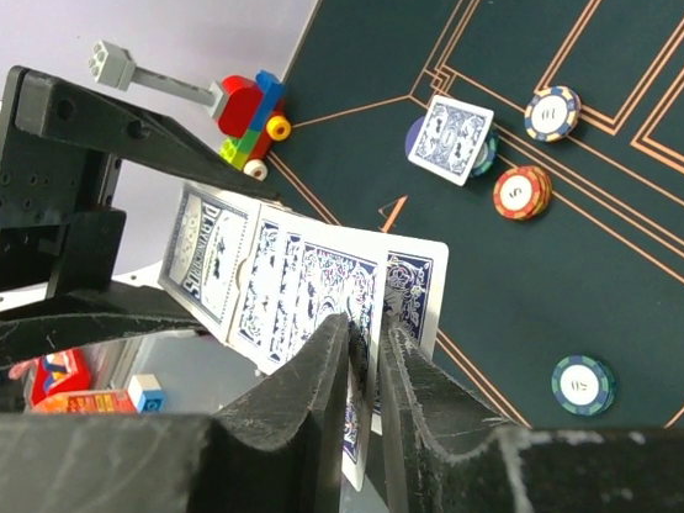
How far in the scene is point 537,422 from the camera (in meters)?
0.389

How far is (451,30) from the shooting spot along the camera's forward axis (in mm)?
488

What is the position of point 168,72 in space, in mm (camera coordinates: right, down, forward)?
(-214, -227, 668)

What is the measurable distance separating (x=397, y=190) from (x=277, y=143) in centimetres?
22.3

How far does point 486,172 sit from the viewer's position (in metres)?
0.444

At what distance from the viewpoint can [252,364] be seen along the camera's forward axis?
658 millimetres

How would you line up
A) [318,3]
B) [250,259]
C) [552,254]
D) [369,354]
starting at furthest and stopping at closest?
[318,3], [552,254], [250,259], [369,354]

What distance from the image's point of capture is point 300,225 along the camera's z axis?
0.209 metres

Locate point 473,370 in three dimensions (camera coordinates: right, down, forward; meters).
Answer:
(0.109, 0.094, 0.435)

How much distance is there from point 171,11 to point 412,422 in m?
0.664

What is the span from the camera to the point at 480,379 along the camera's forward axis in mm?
430

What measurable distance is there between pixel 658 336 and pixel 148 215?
663 millimetres

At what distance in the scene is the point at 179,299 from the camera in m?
0.282

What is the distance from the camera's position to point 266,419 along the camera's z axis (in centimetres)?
7.7

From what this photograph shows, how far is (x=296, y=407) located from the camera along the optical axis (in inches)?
3.28

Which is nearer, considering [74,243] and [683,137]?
[74,243]

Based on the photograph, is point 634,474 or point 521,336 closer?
point 634,474

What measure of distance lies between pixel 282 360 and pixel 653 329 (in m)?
0.260

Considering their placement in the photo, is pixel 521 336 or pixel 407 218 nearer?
pixel 521 336

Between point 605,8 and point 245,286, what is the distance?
33.9 cm

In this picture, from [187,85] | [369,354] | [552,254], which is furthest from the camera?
[187,85]

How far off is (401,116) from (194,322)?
33.3 centimetres

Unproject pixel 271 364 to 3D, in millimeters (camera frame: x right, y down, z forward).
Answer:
(-28, 43, 213)
